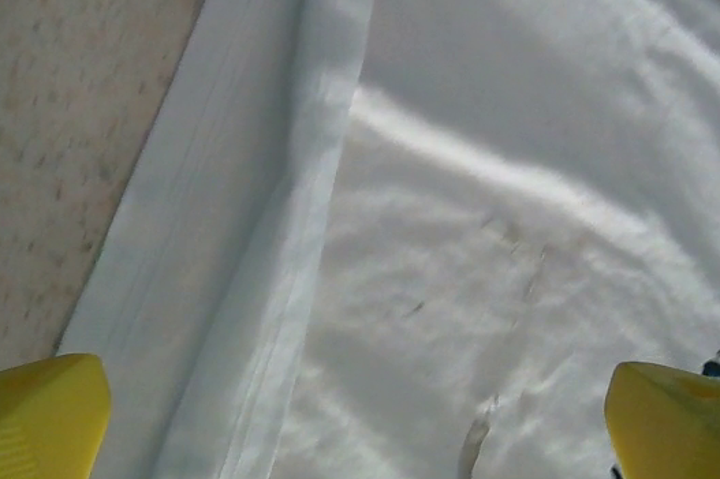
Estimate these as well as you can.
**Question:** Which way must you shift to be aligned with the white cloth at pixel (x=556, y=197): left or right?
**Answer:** Right.

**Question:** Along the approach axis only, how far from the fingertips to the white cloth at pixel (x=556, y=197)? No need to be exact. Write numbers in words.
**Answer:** One hundred sixty-one millimetres.

